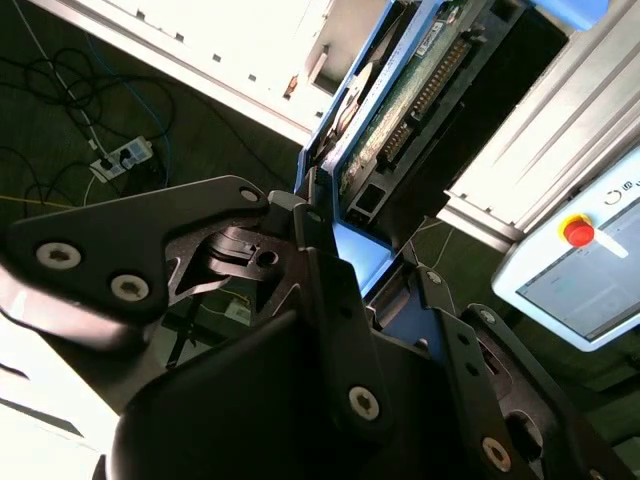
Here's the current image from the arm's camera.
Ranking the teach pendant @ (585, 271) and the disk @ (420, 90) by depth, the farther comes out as the teach pendant.
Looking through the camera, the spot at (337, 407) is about 6.3cm away.
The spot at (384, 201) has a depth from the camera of 13.2cm.
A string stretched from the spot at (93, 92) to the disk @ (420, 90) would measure 141.1cm.
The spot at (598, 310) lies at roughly 52.8cm from the camera.
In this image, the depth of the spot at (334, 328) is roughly 7.7cm.
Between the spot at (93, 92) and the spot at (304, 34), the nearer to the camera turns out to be the spot at (304, 34).
